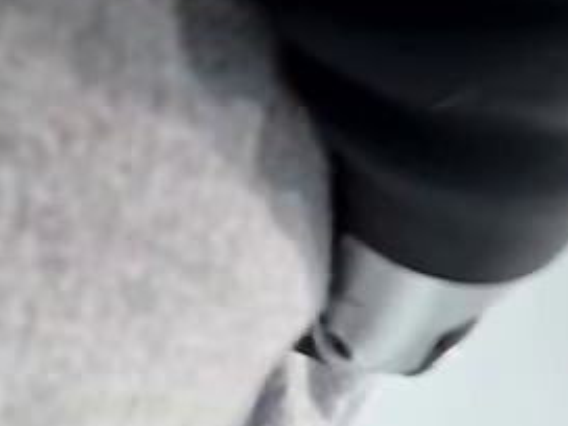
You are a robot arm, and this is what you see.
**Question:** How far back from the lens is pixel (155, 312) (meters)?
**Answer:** 0.069 m

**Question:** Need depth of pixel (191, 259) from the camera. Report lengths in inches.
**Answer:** 2.8 in

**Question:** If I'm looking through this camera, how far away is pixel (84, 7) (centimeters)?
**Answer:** 6.0 cm

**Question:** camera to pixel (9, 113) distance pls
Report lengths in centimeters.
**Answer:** 5.5 cm

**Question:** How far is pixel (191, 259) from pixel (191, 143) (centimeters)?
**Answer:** 1.3 cm

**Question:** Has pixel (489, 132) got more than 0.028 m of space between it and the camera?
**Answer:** yes

